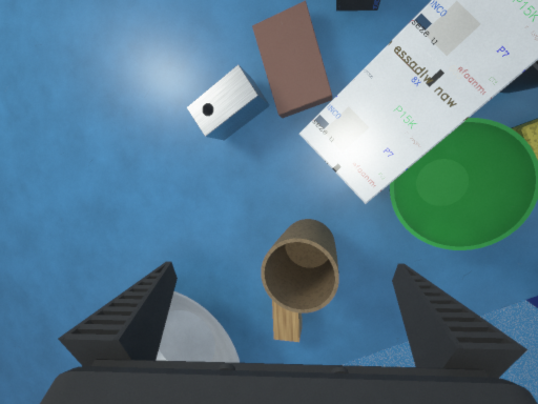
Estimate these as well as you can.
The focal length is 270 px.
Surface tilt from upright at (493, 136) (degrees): 24
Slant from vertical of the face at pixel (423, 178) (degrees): 89
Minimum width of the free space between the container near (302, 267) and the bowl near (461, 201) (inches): 2.7
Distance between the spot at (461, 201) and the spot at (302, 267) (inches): 7.7
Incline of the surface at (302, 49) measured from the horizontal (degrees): 0
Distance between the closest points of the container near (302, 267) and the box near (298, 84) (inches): 5.0
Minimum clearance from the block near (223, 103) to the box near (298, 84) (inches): 0.4
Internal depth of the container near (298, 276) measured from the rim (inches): 3.9
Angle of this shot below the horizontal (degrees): 74
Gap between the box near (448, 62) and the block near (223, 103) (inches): 3.2
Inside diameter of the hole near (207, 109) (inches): 0.6
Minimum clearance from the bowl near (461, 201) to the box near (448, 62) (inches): 0.3
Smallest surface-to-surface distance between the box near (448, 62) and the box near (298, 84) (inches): 1.2
